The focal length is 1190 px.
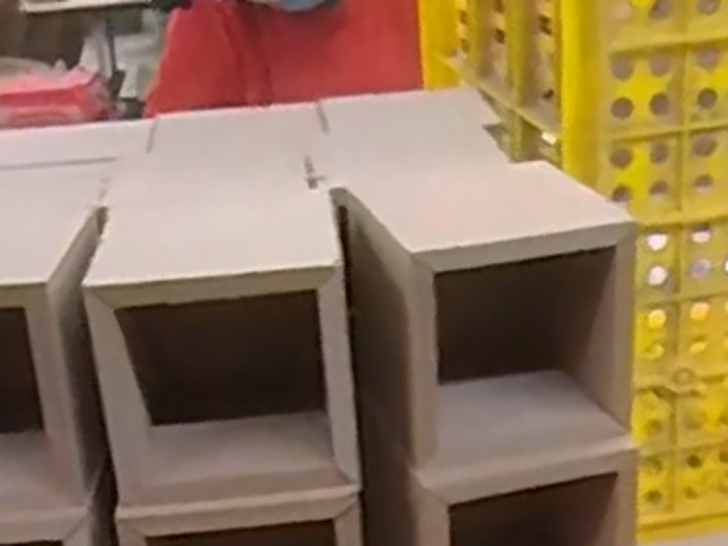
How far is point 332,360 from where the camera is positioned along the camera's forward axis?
11.43 inches

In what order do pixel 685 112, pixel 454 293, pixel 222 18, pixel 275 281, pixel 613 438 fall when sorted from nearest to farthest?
pixel 275 281 → pixel 613 438 → pixel 454 293 → pixel 685 112 → pixel 222 18

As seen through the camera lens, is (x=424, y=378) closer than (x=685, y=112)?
Yes

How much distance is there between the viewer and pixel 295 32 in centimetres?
132.8

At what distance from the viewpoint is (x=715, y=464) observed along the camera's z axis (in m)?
0.68

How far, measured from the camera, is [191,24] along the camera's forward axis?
1.29 meters

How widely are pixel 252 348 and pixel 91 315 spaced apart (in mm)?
73

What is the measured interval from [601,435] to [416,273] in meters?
0.07

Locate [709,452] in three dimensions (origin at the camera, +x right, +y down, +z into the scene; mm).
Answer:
(200, 104, 682)

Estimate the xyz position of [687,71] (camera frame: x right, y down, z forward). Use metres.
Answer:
(0.163, -0.101, 0.599)

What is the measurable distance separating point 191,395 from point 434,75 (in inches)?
21.82

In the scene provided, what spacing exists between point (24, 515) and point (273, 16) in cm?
107.1

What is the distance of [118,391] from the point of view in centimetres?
29.7

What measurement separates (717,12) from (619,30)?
0.171ft

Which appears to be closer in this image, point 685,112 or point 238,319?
point 238,319

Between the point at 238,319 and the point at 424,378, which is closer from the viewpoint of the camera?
the point at 424,378

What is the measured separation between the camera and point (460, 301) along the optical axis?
37.5 centimetres

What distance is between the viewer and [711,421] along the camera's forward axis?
26.50 inches

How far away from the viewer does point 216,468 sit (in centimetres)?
30.9

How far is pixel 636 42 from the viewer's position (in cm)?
58.8

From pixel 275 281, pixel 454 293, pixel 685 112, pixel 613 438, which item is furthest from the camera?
pixel 685 112

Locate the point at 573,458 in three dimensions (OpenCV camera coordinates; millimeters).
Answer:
(55, 49, 311)

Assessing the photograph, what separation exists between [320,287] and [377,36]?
1.07m
